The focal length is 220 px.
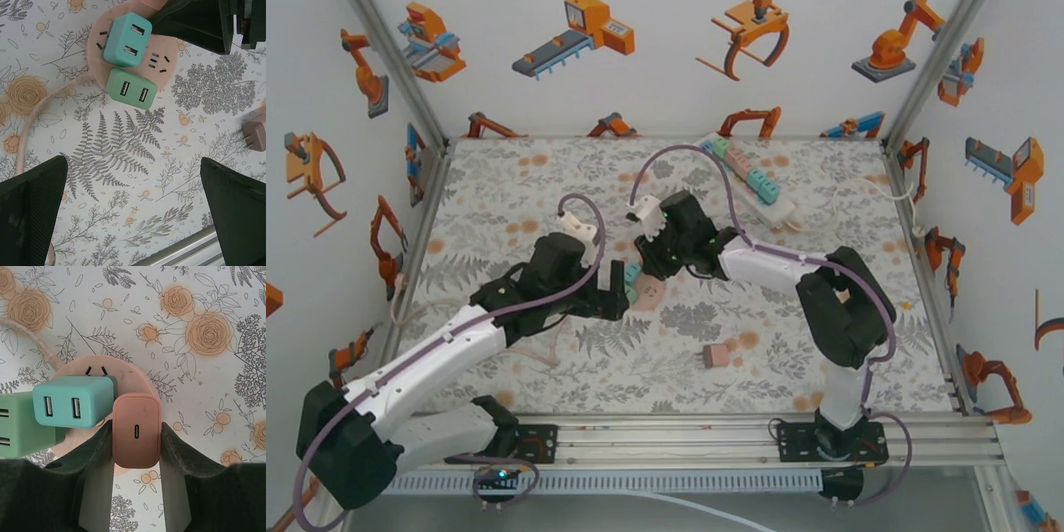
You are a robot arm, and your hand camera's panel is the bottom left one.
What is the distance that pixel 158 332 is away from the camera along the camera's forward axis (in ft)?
0.657

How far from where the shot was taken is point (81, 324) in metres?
0.208

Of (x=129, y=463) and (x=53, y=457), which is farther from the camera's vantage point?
(x=53, y=457)

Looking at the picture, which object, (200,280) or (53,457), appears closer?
(200,280)

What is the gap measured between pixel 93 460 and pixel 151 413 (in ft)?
0.163

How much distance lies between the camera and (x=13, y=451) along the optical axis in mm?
134

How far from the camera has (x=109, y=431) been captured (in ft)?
0.406

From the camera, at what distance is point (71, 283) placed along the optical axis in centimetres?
20.7

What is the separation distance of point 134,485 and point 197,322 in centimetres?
16.3

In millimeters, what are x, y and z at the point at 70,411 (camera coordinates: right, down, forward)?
(-36, 8, 127)

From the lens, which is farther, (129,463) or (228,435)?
(228,435)

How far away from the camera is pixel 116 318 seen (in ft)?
0.670

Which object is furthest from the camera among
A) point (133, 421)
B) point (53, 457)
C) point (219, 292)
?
point (53, 457)

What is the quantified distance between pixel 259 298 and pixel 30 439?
0.218m

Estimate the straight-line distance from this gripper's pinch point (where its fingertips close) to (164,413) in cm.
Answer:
6.0

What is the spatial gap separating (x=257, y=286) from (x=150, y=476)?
0.200 metres

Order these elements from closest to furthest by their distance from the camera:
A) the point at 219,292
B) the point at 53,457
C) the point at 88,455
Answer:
1. the point at 88,455
2. the point at 219,292
3. the point at 53,457

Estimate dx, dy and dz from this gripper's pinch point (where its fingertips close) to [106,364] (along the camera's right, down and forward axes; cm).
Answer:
(-2.4, -4.6, 2.3)

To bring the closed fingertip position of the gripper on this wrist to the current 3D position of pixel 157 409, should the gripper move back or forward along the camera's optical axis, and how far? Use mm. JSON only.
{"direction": "back", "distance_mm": 26}

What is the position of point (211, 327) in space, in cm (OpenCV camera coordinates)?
(7.1, -6.5, 19.5)

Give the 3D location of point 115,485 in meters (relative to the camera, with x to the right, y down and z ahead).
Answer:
(-0.017, 0.083, 0.211)

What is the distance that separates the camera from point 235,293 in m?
0.191

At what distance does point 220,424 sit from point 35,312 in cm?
20.7

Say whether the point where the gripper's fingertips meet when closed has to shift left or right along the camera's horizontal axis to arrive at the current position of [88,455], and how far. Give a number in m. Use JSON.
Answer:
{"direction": "left", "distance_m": 0.021}

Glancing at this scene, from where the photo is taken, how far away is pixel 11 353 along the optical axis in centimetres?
21.7

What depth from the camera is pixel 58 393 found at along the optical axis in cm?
12.7
